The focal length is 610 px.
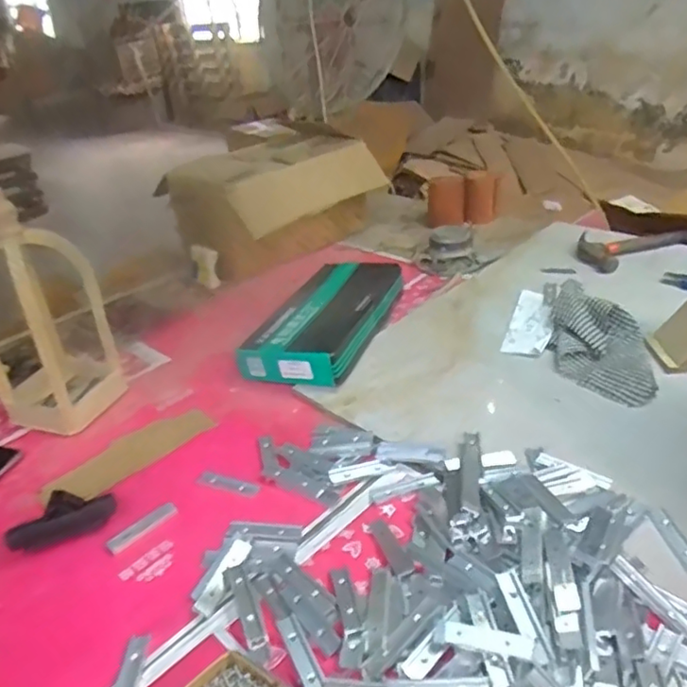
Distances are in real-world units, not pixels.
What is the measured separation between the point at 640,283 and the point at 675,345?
0.679ft

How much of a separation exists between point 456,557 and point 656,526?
0.192 meters

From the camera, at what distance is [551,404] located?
2.486ft

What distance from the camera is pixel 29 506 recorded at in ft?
2.282

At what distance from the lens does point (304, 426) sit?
0.788m

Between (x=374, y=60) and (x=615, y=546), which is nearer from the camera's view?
(x=615, y=546)

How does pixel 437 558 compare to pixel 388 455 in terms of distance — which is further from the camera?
pixel 388 455

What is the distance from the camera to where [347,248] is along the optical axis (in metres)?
1.264

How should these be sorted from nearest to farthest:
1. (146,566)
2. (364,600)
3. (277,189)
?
1. (364,600)
2. (146,566)
3. (277,189)

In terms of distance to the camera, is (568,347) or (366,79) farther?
(366,79)

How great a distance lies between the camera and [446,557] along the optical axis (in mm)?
583

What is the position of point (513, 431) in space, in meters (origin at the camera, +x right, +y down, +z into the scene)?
(0.202, 0.104, 0.725)

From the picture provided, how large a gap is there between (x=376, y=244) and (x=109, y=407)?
0.682 meters

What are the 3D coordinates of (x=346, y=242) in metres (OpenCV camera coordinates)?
(0.006, -0.216, 1.307)

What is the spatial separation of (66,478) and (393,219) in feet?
2.810

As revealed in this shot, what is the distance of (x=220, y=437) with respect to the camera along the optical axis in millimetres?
775

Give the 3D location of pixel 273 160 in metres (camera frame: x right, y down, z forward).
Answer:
(-0.135, -0.353, 1.181)

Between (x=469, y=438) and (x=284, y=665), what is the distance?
314mm

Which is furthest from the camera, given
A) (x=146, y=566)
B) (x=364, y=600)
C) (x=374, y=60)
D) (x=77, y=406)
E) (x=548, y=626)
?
(x=374, y=60)

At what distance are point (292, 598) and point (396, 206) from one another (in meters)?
0.937

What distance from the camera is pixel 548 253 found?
1.068 metres

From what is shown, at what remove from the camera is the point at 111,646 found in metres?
0.539

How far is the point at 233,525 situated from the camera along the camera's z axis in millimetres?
636
